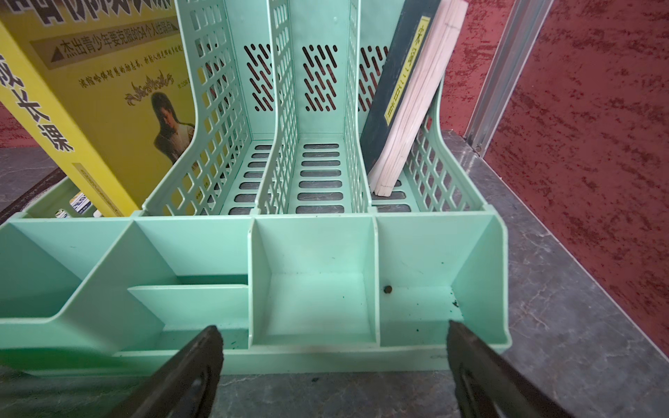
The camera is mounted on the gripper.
Find the distance between the spot at pixel x=465, y=129 and the mint file organiser at x=315, y=289. Measure in millimetres.
approx. 424 millimetres
Give me the depth of the mint file organiser at x=315, y=289. Measure in millimetres.
approx. 192 millimetres
what depth is the spot at pixel x=568, y=282 at
Measure in millimetres.
approx. 219 millimetres
Which sits closer to the camera, the spot at pixel x=498, y=323 or the spot at pixel x=600, y=132, in this frame?
the spot at pixel x=498, y=323
What's the z-distance of the spot at pixel x=521, y=309 from the camera? Measure in millimetres.
approx. 202 millimetres
Determine the distance from the spot at pixel x=600, y=132 to the spot at pixel x=521, y=309. Measure in millimetres.
approx. 215 millimetres
